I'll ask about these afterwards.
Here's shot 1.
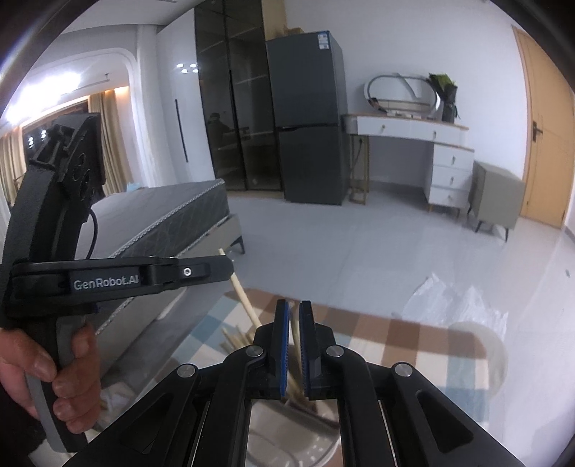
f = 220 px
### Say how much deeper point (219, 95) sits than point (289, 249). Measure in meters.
0.31 m

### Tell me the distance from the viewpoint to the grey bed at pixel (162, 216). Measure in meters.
0.75 m

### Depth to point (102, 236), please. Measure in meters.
0.70 m

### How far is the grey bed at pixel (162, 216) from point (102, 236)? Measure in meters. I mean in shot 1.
0.33 m

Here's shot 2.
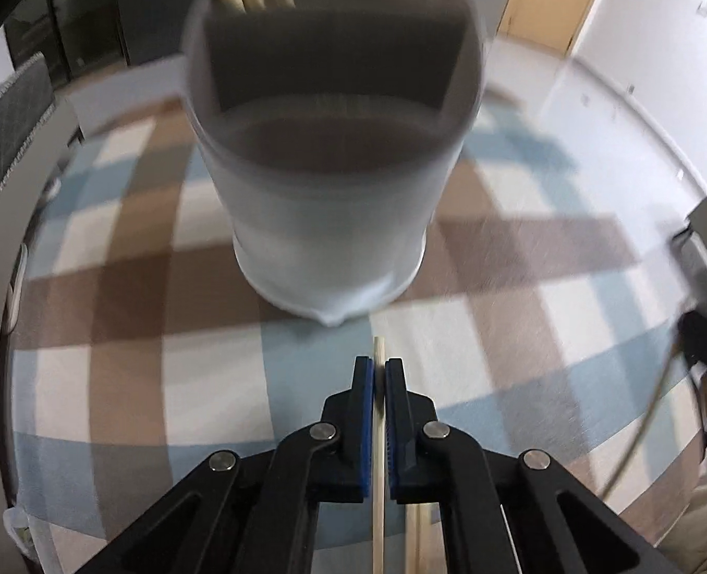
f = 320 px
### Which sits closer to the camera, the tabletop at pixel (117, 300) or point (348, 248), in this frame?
Point (348, 248)

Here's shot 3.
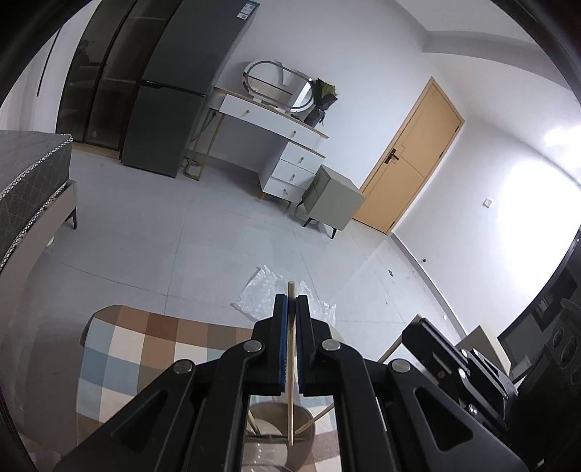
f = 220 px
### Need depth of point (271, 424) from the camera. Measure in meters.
0.20 m

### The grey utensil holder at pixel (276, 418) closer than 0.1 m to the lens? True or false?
False

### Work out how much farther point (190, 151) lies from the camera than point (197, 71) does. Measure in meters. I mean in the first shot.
0.56 m

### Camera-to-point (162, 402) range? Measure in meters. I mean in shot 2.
0.15 m

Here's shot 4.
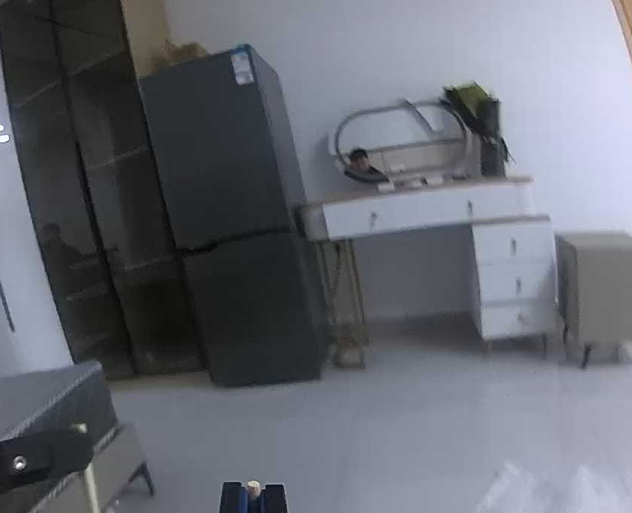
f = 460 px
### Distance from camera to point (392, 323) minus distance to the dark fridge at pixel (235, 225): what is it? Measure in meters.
0.54 m

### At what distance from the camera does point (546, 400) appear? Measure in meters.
1.39 m

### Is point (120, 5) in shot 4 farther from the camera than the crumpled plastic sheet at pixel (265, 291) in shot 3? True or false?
True

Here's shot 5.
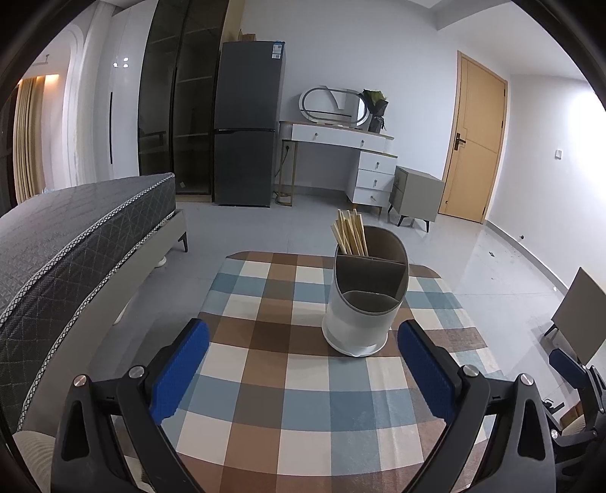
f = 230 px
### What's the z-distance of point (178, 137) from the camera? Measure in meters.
1.58 m

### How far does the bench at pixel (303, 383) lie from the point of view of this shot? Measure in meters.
0.30 m

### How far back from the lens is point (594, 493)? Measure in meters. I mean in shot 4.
0.83 m

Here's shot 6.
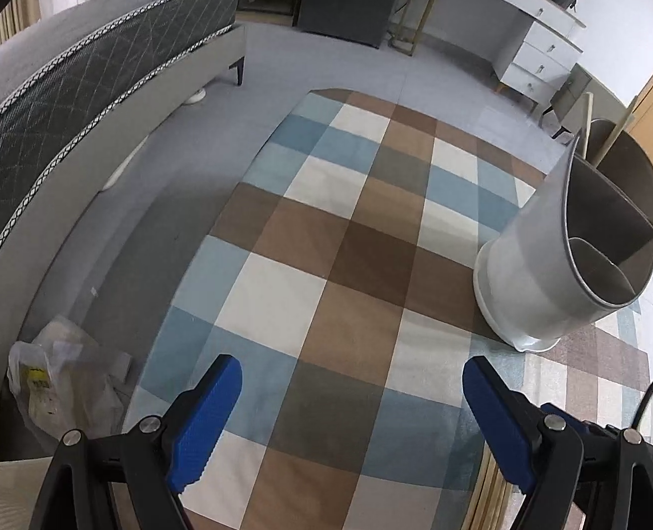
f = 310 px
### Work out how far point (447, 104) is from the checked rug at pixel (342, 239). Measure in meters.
1.24 m

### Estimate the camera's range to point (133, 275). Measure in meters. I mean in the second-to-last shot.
0.69 m

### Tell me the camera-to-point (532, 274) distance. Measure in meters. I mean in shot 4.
1.72 m

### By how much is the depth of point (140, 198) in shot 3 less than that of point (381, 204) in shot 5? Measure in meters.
0.86 m

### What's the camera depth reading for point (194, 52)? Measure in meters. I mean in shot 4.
1.95 m

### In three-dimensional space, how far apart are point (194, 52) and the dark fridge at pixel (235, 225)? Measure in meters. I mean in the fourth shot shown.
0.89 m

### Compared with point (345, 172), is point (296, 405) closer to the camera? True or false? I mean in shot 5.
True

